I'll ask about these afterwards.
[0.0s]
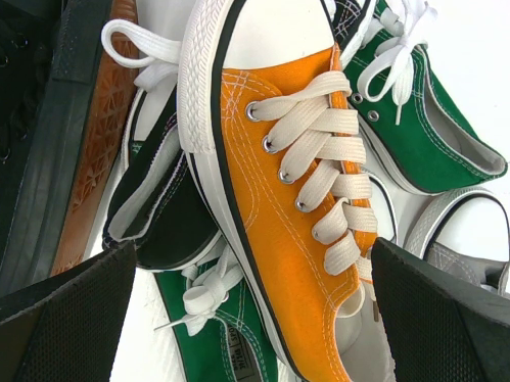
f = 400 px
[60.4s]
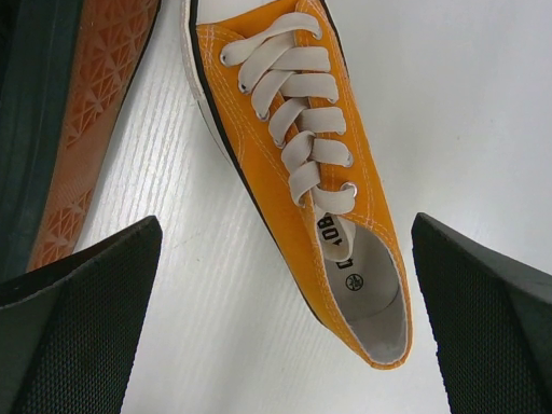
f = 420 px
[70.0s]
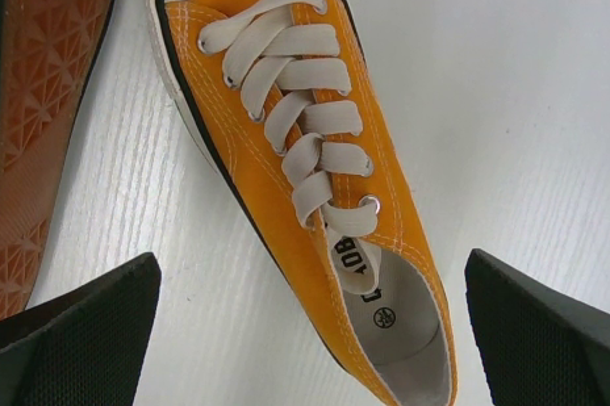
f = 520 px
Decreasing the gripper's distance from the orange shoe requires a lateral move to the left.
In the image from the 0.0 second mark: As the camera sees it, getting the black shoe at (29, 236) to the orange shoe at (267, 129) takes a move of 12.3cm to the right, 5.1cm up and 2.4cm back.
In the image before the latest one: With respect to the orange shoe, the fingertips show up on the right side of the frame.
